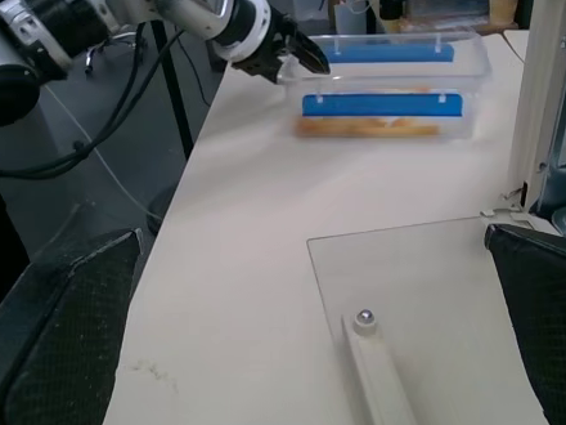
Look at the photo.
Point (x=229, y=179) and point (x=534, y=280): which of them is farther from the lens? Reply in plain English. For point (x=229, y=179) versus point (x=534, y=280), the deeper object is point (x=229, y=179).
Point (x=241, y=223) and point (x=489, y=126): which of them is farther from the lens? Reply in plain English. For point (x=241, y=223) versus point (x=489, y=126), the deeper object is point (x=489, y=126).
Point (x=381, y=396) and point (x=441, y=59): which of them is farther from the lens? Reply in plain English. For point (x=381, y=396) versus point (x=441, y=59), the deeper object is point (x=441, y=59).
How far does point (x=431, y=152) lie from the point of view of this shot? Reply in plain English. Seen from the camera, point (x=431, y=152) lies at a depth of 0.468 m.
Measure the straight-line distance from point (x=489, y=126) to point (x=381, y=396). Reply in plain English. The direct distance between point (x=489, y=126) and point (x=381, y=396) works out to 0.349 m.
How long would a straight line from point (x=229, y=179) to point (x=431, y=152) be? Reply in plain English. The direct distance between point (x=229, y=179) and point (x=431, y=152) works out to 0.188 m.
